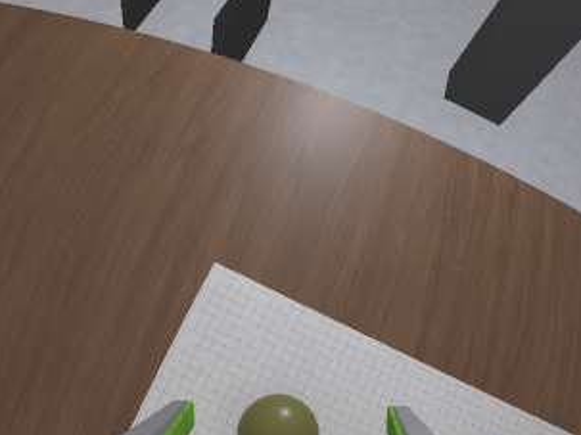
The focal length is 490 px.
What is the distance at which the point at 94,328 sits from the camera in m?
0.402

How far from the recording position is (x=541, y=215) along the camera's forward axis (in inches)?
21.46

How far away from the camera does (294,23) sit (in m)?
1.805

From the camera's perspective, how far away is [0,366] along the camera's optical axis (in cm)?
37.1

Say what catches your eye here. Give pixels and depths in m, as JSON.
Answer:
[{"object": "ball", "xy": [278, 434], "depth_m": 0.330}]

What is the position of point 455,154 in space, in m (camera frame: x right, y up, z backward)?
(0.193, 0.079, -0.556)

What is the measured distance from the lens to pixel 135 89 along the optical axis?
51.6 centimetres

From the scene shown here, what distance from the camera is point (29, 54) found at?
0.518 metres

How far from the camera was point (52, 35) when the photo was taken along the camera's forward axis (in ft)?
1.755

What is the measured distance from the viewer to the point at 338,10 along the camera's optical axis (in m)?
1.887
